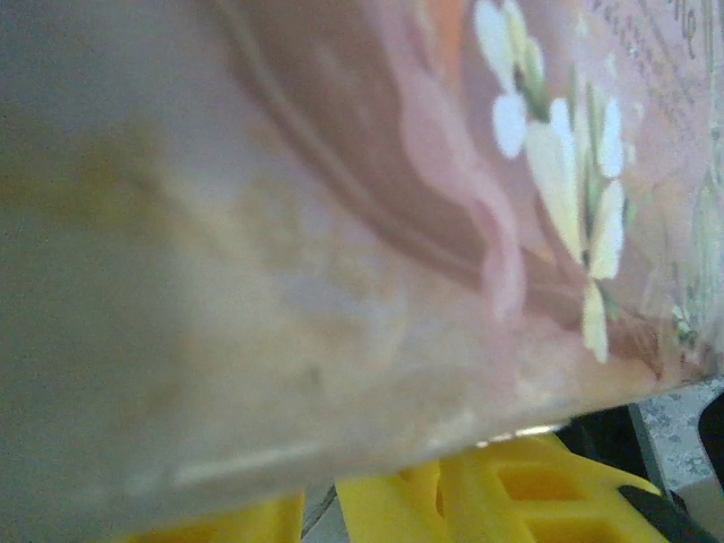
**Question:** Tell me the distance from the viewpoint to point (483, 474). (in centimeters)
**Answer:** approximately 6.5 centimeters

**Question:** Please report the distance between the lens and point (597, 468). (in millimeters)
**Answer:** approximately 67 millimeters

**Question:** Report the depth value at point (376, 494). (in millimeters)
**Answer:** approximately 103 millimeters

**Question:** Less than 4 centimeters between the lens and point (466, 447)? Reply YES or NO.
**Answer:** NO

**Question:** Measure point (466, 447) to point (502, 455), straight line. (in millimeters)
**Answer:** approximately 6 millimeters

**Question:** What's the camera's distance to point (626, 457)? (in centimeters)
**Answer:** approximately 13.9 centimeters

